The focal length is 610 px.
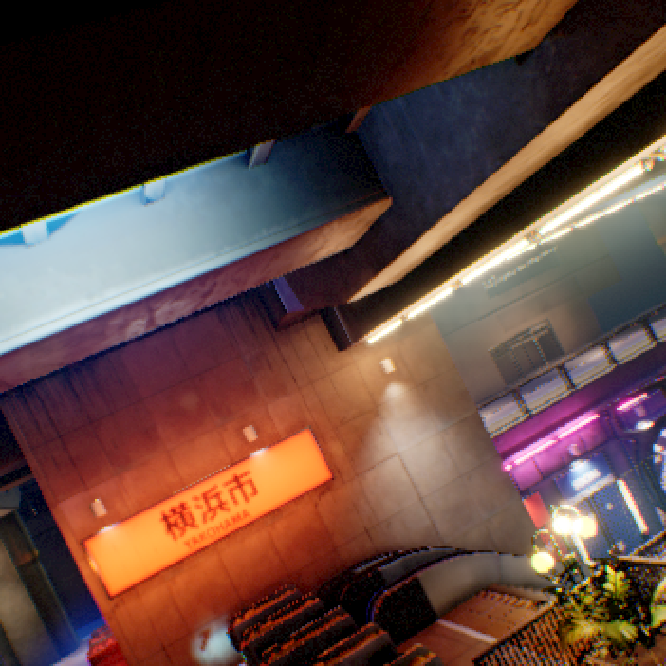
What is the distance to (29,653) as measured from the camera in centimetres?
2370

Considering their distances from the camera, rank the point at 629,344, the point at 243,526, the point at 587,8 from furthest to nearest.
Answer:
the point at 629,344
the point at 243,526
the point at 587,8

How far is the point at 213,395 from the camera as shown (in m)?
16.3

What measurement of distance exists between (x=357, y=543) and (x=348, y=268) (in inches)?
325

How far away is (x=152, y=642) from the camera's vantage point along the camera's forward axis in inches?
554

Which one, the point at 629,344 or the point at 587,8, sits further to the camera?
the point at 629,344

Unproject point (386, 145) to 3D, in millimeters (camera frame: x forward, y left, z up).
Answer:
(10143, -770, 2831)

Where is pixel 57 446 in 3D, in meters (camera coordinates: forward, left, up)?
(14.60, 7.01, -2.88)

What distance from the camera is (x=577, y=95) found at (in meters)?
7.11

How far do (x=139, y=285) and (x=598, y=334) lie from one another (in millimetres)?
51535

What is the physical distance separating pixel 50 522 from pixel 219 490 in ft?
84.4

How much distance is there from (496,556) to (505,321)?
131 feet

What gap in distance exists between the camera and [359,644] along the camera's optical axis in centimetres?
998

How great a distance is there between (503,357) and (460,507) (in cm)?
3640

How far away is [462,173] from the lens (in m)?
8.95

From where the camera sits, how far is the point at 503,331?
168ft

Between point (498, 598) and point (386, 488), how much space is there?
5.70m

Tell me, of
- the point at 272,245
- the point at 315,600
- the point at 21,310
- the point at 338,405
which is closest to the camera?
the point at 21,310

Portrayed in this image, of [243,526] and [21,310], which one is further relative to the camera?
[243,526]

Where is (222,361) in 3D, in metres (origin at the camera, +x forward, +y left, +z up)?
(16.69, 3.08, -0.83)

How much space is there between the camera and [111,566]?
1406cm

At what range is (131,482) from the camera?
15.0m

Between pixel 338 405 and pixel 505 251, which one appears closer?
pixel 505 251
